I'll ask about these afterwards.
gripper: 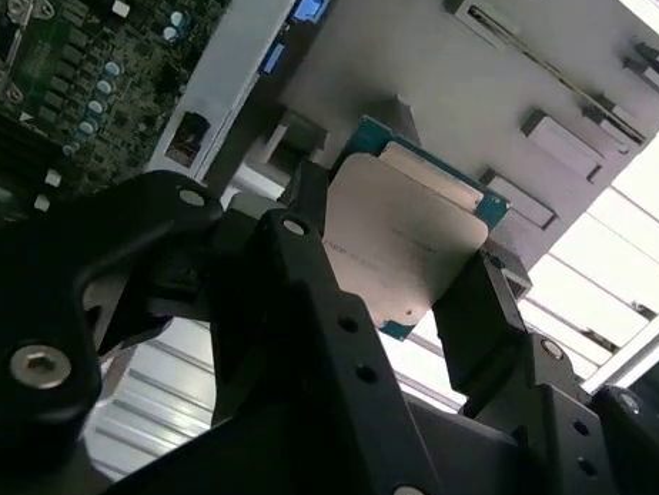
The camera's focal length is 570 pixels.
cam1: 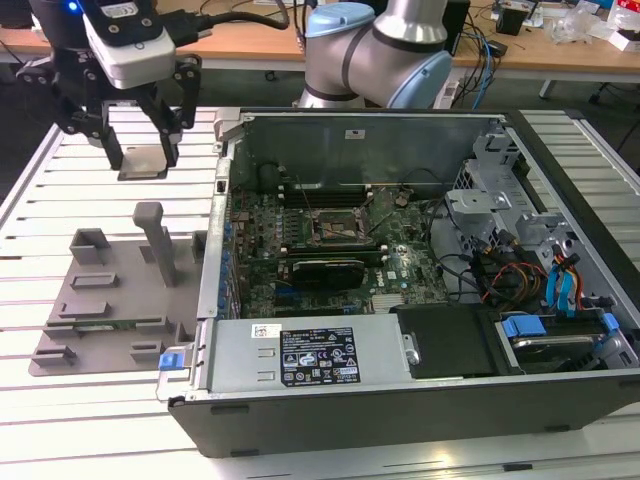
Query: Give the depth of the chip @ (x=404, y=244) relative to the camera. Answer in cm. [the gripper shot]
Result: roughly 14.5 cm
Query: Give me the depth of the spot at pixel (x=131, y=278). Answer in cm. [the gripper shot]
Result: roughly 10.1 cm
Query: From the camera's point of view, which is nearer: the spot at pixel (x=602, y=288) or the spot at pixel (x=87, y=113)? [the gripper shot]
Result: the spot at pixel (x=87, y=113)
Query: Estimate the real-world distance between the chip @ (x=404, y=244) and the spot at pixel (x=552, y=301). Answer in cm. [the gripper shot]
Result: roughly 32.2 cm
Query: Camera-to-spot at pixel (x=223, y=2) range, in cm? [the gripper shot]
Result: roughly 31.9 cm
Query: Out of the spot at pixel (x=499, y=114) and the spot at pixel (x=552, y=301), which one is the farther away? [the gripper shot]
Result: the spot at pixel (x=552, y=301)
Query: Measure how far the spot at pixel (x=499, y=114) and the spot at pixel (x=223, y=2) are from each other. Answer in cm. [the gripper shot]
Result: roughly 17.8 cm
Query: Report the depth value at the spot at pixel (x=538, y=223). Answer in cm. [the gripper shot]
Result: roughly 37.8 cm
